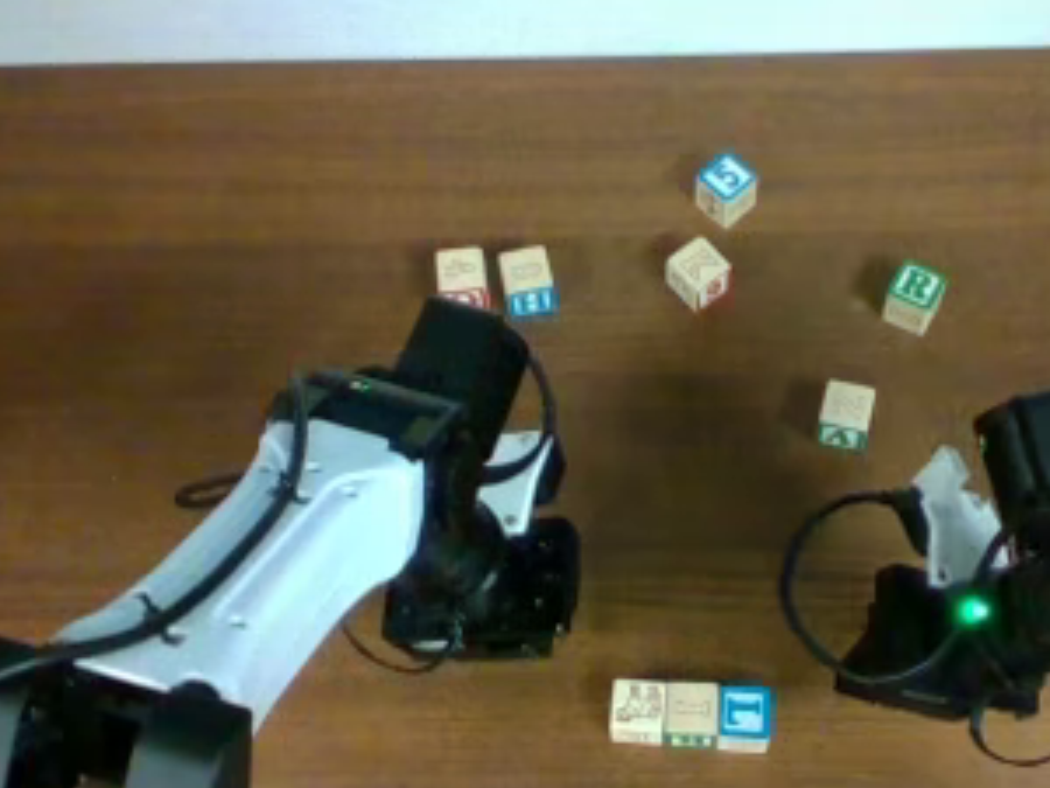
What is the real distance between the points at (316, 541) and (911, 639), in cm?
34.3
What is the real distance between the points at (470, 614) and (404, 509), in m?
0.17
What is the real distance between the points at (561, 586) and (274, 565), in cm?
26.6
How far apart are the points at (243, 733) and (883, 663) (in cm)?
39.8
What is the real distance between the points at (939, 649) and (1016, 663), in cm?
4.3
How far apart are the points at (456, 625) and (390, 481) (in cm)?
19.8
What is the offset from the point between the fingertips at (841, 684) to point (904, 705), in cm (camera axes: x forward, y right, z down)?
-8.4, 2.2, 0.3
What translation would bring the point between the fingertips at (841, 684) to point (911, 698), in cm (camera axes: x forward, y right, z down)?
-9.6, 2.4, -0.2
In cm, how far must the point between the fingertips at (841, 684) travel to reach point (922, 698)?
10.1
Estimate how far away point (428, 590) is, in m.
0.77
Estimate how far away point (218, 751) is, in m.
0.46
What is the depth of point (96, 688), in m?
0.49
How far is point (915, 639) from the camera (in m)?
0.80
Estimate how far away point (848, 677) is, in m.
0.89
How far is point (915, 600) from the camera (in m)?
0.81
